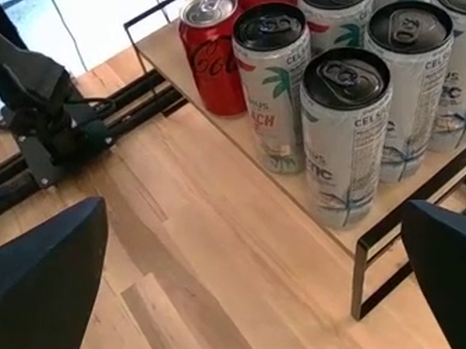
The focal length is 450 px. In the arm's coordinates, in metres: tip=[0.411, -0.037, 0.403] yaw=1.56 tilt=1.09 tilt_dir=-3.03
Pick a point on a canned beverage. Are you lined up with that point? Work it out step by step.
Canned beverage: pixel (272, 38)
Going straight down, the gripper lands: below the picture
Offset right in the picture ≈ 0.000 m
Offset up in the picture ≈ 0.209 m
Picture right, in the arm's axes = (cos(yaw), sin(yaw)) = (cos(1.56), sin(1.56)) = (0.011, 1.000)
Picture up, in the arm's axes = (-sin(yaw), cos(yaw)) = (-1.000, 0.011)
Move = offset right * picture right + offset up * picture up = 0.000 * (0.011, 1.000) + 0.209 * (-1.000, 0.011) = (-0.209, 0.002) m
Target = tip + move = (0.411, -0.037) + (-0.209, 0.002) = (0.202, -0.035) m
Distance to move = sqrt((-0.209)^2 + 0.002^2) = 0.209 m
Lined up (within 0.02 m)? 0.209 >= 0.02, so no
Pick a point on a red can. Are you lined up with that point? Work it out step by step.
Red can: pixel (209, 11)
Going straight down, the gripper lands: below the picture
Offset right in the picture ≈ -0.055 m
Offset up in the picture ≈ 0.300 m
Picture right, in the arm's axes = (cos(yaw), sin(yaw)) = (cos(1.56), sin(1.56)) = (0.011, 1.000)
Picture up, in the arm's axes = (-sin(yaw), cos(yaw)) = (-1.000, 0.011)
Move = offset right * picture right + offset up * picture up = -0.055 * (0.011, 1.000) + 0.300 * (-1.000, 0.011) = (-0.301, -0.052) m
Target = tip + move = (0.411, -0.037) + (-0.301, -0.052) = (0.110, -0.089) m
Distance to move = sqrt((-0.301)^2 + (-0.052)^2) = 0.305 m
Lined up (within 0.02 m)? 0.305 >= 0.02, so no
